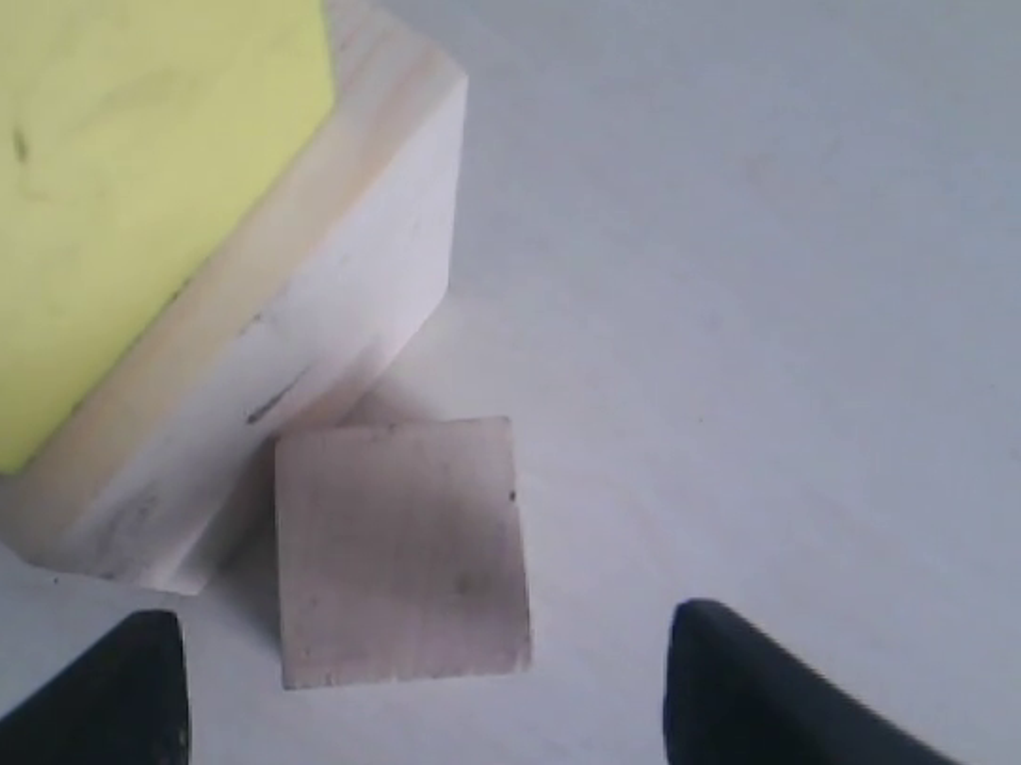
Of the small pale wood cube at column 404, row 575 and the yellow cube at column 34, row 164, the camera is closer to the yellow cube.
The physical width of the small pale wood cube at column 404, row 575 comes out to 3.7 cm.
